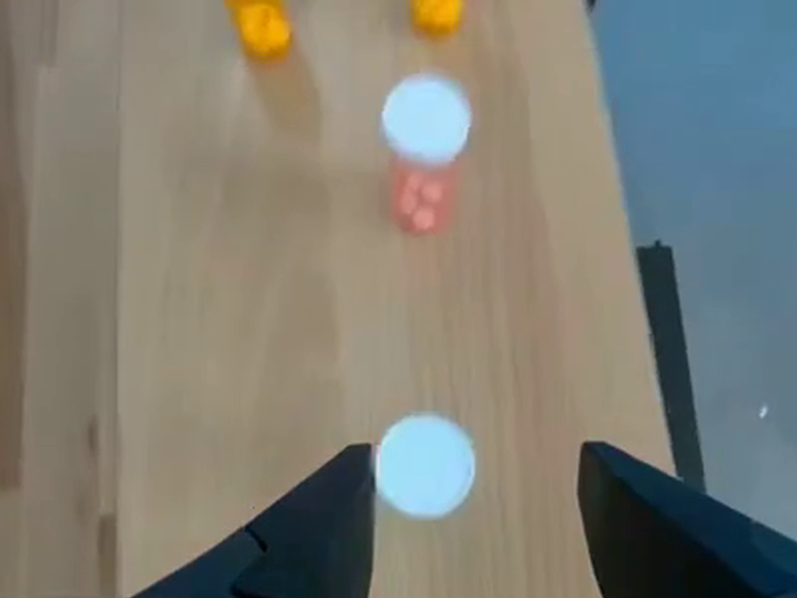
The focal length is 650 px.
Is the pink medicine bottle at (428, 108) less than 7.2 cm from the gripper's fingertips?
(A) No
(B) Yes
(A) No
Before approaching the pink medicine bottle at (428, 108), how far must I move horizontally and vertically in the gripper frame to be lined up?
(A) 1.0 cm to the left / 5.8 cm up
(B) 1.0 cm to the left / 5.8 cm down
(A) 1.0 cm to the left / 5.8 cm up
